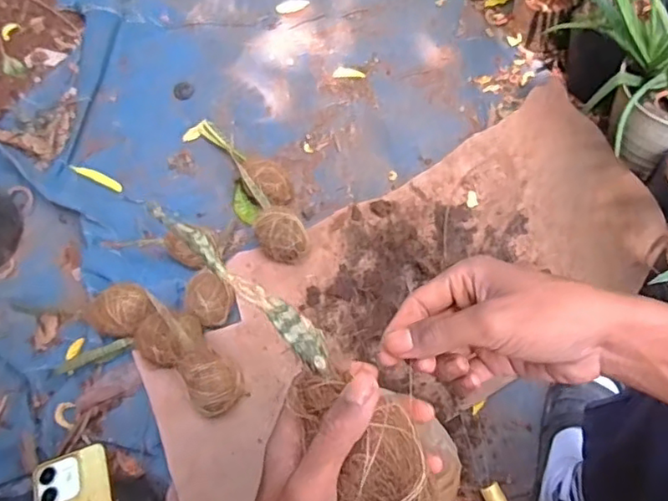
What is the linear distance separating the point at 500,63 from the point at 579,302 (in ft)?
2.971

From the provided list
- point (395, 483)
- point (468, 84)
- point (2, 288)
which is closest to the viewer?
point (395, 483)

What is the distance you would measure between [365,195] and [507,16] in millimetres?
492

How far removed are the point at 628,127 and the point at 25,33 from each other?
1029 mm

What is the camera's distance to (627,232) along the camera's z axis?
0.796 meters

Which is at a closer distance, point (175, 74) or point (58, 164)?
point (58, 164)

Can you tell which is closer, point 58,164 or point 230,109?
point 58,164

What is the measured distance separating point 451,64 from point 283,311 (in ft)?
3.085

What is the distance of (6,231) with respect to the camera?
958 mm

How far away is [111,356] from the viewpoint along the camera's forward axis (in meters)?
0.892

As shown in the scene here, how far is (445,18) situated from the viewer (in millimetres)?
1177

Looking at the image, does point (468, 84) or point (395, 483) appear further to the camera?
point (468, 84)

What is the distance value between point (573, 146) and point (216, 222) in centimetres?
58.8

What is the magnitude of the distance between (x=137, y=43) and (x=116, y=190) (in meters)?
0.318

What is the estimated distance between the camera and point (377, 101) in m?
1.109

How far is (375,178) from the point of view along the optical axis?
1.029 meters

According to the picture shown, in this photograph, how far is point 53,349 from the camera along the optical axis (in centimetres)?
90.5

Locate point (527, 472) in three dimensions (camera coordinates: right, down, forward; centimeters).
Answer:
(25.9, 29.6, 77.1)

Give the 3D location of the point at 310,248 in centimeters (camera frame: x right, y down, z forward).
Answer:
(-3.4, -0.3, 96.5)

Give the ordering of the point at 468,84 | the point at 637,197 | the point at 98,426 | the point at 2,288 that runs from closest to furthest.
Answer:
the point at 637,197
the point at 98,426
the point at 2,288
the point at 468,84

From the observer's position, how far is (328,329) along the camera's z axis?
0.896m

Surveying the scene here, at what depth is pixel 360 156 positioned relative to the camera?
1059mm

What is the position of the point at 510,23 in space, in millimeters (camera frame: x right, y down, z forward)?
(345, -442, 1141)
